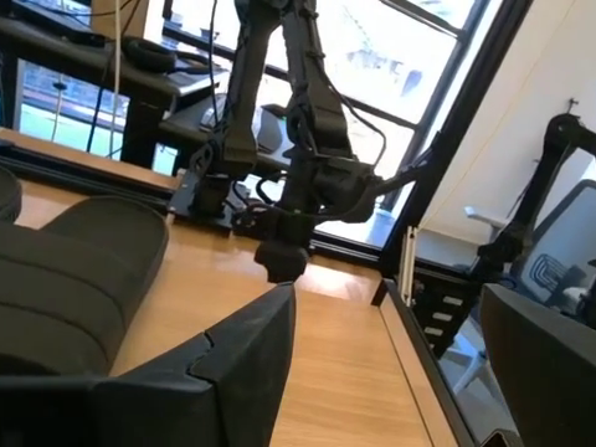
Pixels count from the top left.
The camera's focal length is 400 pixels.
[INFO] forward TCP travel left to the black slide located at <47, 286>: 7 cm.
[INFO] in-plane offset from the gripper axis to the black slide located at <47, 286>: 16 cm left; 4 cm down.
